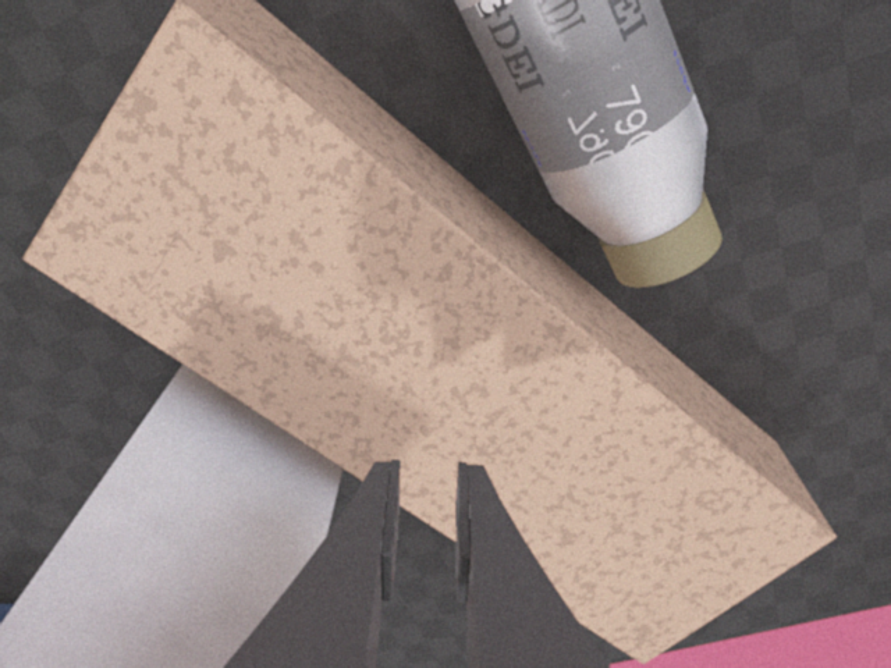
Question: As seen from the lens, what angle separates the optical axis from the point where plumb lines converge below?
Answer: 28°

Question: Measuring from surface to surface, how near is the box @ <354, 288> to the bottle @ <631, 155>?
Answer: 1.1 cm

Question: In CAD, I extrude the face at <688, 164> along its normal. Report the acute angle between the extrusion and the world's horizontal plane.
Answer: 48°

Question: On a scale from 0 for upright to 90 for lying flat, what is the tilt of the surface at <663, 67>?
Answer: 47°

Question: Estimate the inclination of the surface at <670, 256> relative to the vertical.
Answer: 88°

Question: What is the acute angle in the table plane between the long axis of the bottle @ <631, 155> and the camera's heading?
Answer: 32°

